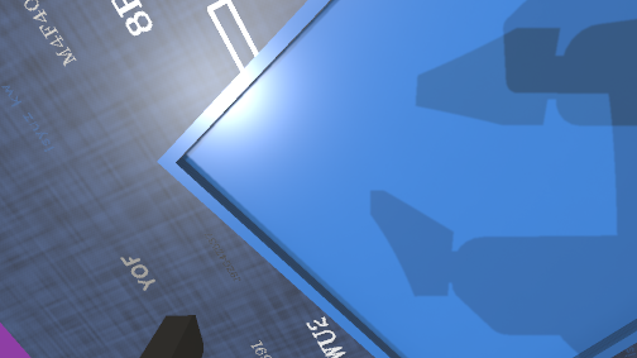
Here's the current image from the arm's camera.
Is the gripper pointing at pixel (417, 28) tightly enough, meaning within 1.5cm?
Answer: no
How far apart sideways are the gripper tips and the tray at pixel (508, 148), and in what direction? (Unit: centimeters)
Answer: Close to 4.3cm to the right.
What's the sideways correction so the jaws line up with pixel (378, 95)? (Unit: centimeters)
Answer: Best guess: 1.0cm to the left.
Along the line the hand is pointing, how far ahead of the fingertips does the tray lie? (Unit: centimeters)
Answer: Roughly 11.8cm.
